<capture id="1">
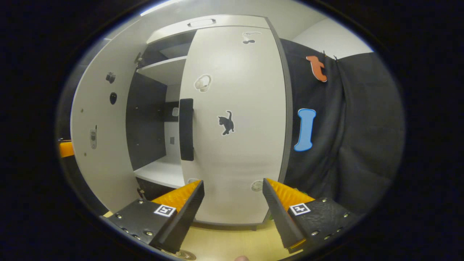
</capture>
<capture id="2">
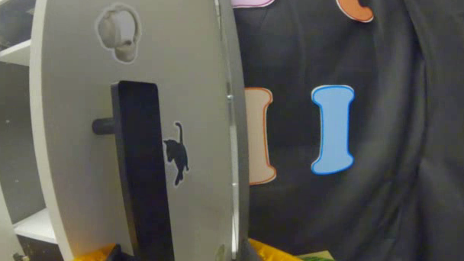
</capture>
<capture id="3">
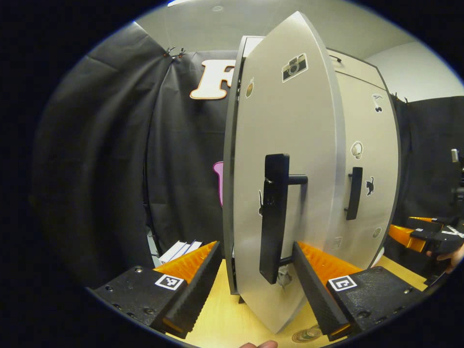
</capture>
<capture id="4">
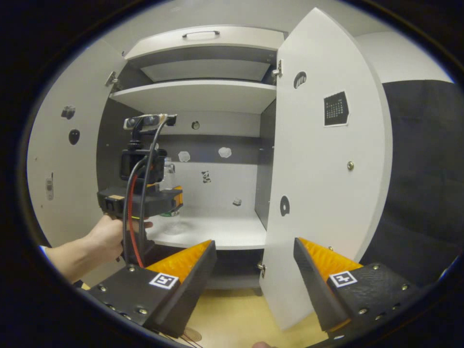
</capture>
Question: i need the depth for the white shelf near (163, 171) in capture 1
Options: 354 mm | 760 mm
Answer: 354 mm

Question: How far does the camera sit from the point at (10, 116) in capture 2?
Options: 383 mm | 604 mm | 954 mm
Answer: 383 mm

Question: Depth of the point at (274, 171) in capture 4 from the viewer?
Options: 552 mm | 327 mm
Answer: 327 mm

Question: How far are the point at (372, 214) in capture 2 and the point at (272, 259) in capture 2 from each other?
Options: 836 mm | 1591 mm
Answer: 836 mm

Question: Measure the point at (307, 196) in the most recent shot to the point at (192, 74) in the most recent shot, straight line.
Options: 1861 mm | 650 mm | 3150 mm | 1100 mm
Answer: 650 mm

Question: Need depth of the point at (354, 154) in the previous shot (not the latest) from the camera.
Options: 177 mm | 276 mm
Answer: 276 mm

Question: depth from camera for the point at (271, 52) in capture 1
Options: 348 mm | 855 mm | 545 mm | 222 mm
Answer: 222 mm

